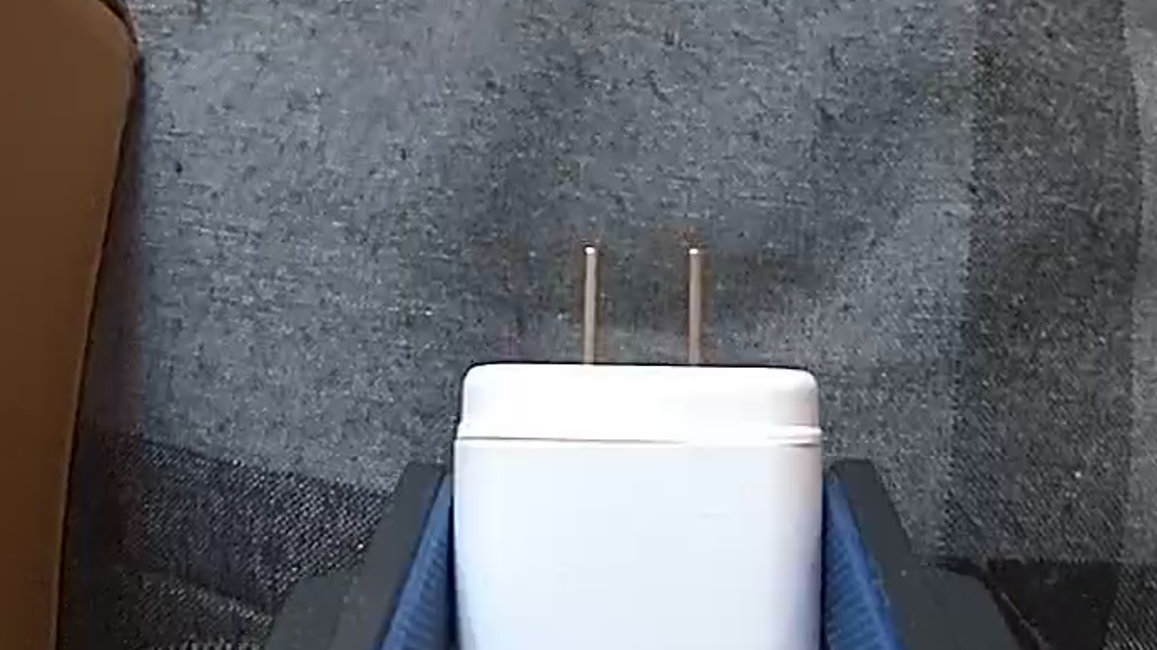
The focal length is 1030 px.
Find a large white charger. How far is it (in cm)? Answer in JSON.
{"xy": [637, 510], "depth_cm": 10.6}
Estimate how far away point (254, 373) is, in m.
0.15
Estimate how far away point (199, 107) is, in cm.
15.9
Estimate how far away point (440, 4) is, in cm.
16.1
